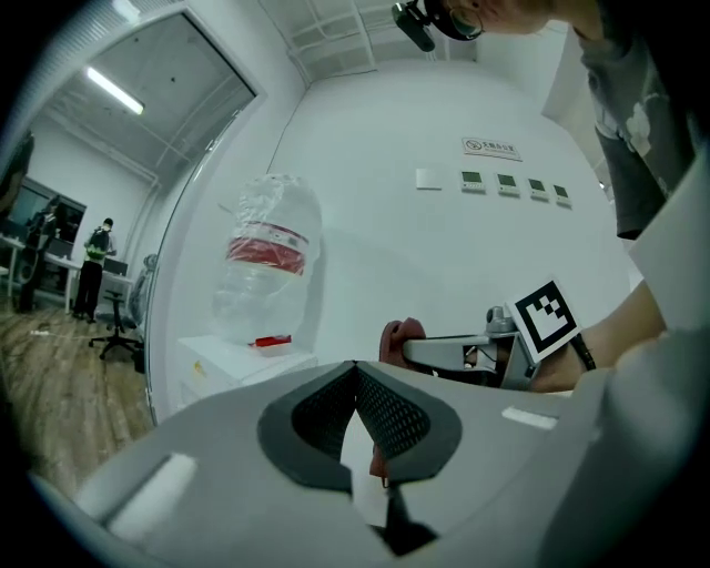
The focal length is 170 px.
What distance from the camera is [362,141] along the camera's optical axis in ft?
2.114

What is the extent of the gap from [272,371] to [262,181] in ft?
1.478

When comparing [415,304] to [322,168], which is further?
[322,168]

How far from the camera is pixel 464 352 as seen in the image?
15.7cm

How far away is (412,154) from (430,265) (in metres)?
0.471

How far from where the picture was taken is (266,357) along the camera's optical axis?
0.347 metres

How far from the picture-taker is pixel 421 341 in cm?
19.2

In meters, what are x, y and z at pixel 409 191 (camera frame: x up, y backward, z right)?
(0.319, -0.526, 0.192)

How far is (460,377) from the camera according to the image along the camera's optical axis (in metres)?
0.163

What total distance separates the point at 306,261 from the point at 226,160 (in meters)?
0.893

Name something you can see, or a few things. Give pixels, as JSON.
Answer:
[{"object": "clear bottle", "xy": [266, 266]}]

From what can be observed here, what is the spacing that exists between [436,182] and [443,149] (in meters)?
0.197

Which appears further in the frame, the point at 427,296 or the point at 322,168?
the point at 322,168

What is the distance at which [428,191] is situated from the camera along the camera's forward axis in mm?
506

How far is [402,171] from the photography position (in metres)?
0.551

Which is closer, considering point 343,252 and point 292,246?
point 292,246

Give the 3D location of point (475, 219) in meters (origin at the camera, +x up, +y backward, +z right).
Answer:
(0.202, -0.445, 0.382)

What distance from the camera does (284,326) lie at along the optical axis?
1.295ft
